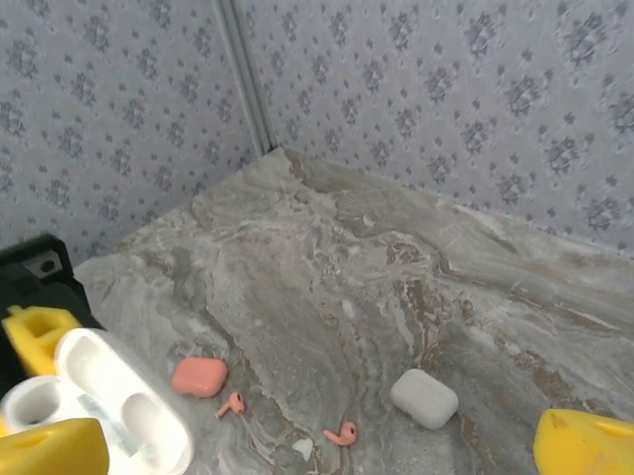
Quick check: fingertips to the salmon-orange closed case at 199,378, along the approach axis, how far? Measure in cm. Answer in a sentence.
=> The forward distance from the fingertips along the approach axis to the salmon-orange closed case at 199,378 is 30.5 centimetres.
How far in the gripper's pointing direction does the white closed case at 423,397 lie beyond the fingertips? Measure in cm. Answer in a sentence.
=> Measured along the approach axis, the fingertips are short of the white closed case at 423,397 by 24.4 centimetres.
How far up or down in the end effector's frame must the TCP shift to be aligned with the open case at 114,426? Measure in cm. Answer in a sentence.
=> The TCP, moving up or down in the gripper's frame to center on the open case at 114,426, needs to go 3.0 centimetres down.
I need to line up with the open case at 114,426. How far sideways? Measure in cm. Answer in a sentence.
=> The sideways correction needed to align the end effector with the open case at 114,426 is 6.4 centimetres to the left.
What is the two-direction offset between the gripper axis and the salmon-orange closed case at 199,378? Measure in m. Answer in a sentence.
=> The in-plane displacement from the gripper axis to the salmon-orange closed case at 199,378 amounts to 0.129 metres to the left and 0.242 metres down.
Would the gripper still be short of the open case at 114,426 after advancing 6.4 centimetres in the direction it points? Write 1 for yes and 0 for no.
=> 0
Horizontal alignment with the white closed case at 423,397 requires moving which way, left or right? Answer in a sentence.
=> Measured against the claw, the white closed case at 423,397 lies right.
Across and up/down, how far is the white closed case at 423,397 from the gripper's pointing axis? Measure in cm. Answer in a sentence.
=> Aligning the claw with the white closed case at 423,397 in gripper coordinates takes 9.8 centimetres to the right and 21.3 centimetres down.
